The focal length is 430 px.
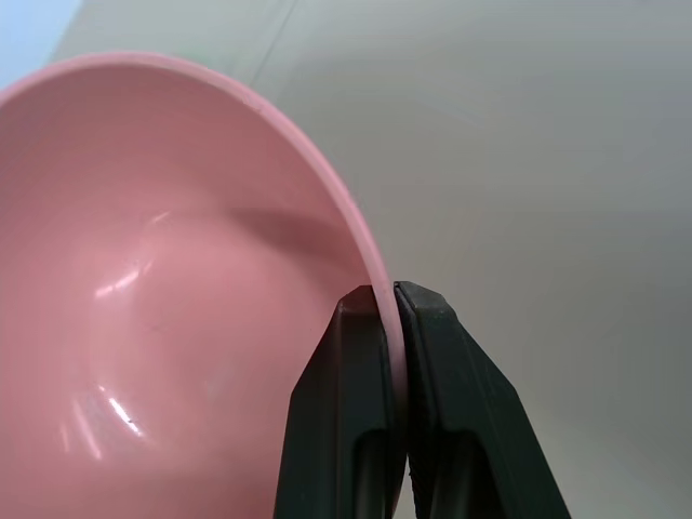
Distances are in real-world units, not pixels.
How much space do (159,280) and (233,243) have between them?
0.030 metres

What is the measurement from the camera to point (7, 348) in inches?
5.08

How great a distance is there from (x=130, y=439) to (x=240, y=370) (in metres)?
0.046

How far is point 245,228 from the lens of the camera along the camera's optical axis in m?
0.120

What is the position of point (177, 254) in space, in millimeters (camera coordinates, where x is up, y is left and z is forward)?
(2, 52, 131)

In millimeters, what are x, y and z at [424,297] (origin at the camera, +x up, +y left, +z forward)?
(-7, -14, 78)

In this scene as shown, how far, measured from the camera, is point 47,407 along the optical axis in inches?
5.30

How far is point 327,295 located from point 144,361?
0.068m

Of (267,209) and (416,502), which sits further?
(267,209)

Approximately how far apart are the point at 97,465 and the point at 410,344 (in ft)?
0.398

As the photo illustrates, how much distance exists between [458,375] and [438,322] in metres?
0.010

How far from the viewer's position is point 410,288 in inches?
3.20

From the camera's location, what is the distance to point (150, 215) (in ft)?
0.422

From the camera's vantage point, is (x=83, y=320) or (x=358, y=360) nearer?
(x=358, y=360)

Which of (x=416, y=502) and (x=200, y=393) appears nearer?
(x=416, y=502)

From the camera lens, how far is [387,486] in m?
0.063

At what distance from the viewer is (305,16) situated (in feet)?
0.967

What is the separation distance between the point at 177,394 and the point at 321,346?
0.085 m

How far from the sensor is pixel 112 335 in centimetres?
13.8

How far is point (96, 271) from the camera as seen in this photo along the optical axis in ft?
0.447

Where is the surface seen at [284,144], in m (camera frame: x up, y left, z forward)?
(0.023, 0.012, 0.082)
